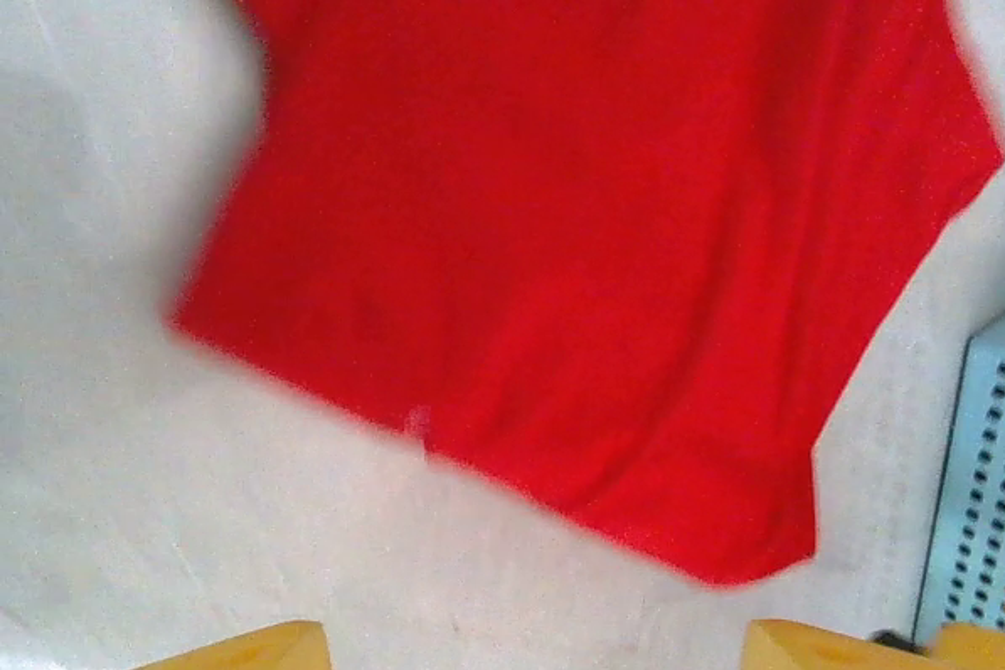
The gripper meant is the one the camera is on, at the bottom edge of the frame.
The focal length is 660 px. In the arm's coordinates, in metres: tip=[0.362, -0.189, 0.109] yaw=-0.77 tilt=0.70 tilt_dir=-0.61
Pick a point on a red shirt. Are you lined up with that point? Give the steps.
Red shirt: at (588, 270)
Spot straight below the gripper: (291, 454)
Error right in the image ≈ 0.088 m
Error up in the image ≈ 0.035 m
Image right, in the arm's axes = (cos(yaw), sin(yaw)) = (cos(-0.77), sin(-0.77)) = (0.718, -0.696)
Image up, in the arm's axes = (-sin(yaw), cos(yaw)) = (0.696, 0.718)
Move = error right × image right + error up × image up = 0.088 × (0.718, -0.696) + 0.035 × (0.696, 0.718) = (0.088, -0.036) m
New position = tip + move = (0.362, -0.189) + (0.088, -0.036) = (0.450, -0.225) m
Distance to move = √(0.088² + (-0.036)²) = 0.095 m
Lined up (within 0.02 m)? 0.095 ≥ 0.02, so no
